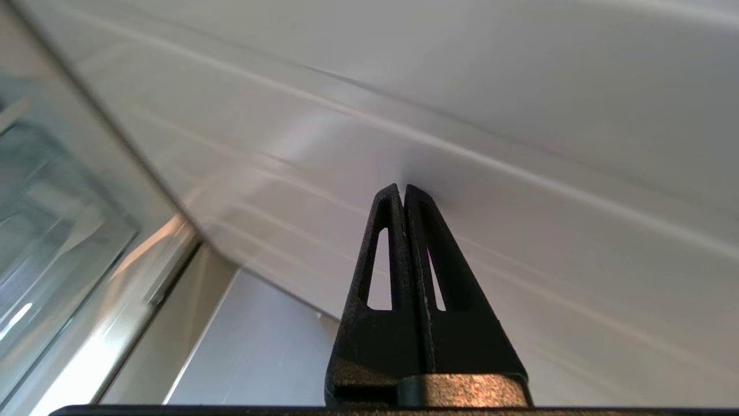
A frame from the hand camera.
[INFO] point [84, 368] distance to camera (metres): 0.317
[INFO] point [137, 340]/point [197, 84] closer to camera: point [197, 84]
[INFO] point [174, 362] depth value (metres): 0.352
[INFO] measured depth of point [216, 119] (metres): 0.194
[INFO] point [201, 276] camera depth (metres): 0.397
